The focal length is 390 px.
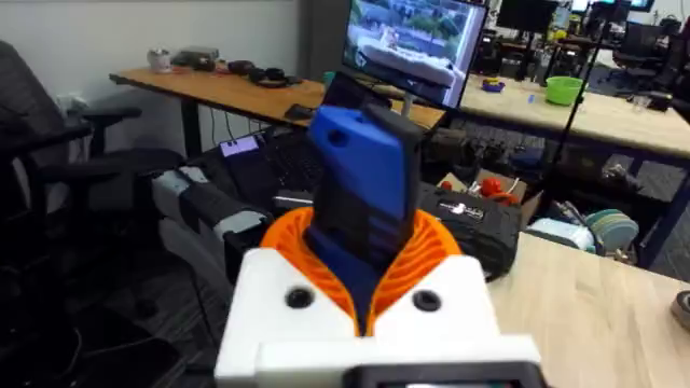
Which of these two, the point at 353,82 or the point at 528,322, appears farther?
the point at 353,82

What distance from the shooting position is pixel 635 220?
2069mm

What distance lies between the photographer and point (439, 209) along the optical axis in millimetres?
777

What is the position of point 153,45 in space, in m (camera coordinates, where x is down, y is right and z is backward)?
(-0.766, -1.053, -2.117)

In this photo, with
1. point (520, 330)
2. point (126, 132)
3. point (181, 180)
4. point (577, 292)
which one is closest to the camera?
point (181, 180)

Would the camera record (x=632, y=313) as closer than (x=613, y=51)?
Yes

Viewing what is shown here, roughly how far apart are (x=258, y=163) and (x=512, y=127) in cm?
149.3

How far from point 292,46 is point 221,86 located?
1491 millimetres

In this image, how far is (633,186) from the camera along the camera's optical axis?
226.0 cm

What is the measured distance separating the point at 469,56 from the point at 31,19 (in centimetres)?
175.0

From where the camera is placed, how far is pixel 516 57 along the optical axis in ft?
15.910

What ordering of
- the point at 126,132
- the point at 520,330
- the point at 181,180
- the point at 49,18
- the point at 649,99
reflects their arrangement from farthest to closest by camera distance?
1. the point at 649,99
2. the point at 126,132
3. the point at 49,18
4. the point at 520,330
5. the point at 181,180

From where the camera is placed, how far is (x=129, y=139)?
215.9cm

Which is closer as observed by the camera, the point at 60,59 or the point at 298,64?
the point at 60,59

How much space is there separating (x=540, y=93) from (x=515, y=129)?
2.234 feet

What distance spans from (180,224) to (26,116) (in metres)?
0.849

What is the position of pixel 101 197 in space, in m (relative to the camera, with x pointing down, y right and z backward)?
(0.035, -0.894, -1.422)

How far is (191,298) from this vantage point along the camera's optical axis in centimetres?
165.7

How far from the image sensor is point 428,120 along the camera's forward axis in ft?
5.803

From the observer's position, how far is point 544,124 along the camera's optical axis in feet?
6.518

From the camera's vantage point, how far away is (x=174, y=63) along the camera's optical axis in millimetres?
2110

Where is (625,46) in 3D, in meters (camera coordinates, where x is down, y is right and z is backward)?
(-2.007, 3.913, -5.581)

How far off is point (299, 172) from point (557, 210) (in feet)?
2.288
